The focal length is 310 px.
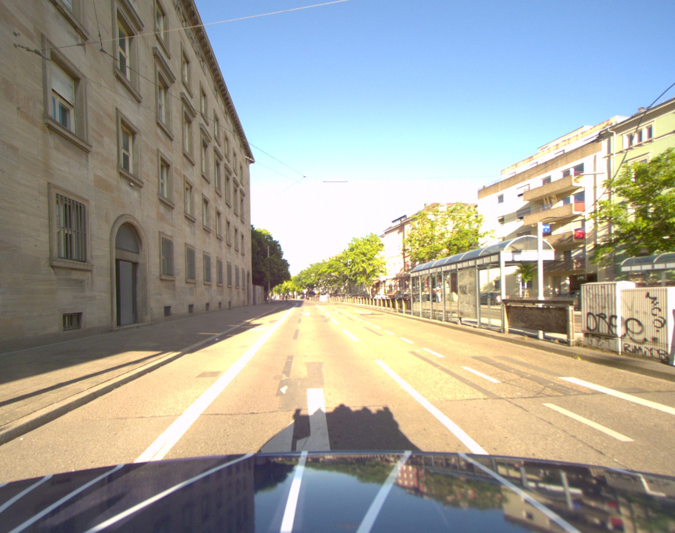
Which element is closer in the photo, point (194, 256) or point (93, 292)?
point (93, 292)

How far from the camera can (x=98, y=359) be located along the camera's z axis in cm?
689

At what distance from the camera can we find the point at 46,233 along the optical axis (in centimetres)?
805

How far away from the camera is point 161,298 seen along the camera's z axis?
572 inches

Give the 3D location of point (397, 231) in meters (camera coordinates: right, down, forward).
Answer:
(12.09, -7.06, 67.86)

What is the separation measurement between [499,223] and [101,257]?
4468cm

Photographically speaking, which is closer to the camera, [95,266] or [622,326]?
[622,326]

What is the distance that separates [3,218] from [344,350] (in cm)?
941

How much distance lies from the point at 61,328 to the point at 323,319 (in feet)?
43.0

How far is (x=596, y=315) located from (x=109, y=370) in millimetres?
10535

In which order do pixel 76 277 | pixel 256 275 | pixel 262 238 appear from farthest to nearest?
pixel 262 238 > pixel 256 275 > pixel 76 277

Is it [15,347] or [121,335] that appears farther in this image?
[121,335]

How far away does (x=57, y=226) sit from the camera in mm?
8434

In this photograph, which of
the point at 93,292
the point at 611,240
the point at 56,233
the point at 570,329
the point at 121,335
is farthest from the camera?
the point at 611,240

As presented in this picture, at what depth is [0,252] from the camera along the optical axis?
6.66m

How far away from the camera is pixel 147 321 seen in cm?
1305

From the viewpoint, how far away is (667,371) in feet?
18.7

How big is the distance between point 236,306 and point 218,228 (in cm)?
862

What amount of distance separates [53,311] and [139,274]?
207 inches

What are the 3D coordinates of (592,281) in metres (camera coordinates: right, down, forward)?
(28.93, 2.04, 38.82)

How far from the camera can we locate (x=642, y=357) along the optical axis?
6.10 meters

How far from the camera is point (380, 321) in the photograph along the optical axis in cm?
1678

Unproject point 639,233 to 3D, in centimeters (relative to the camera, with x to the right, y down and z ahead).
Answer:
(2119, -210, 2471)
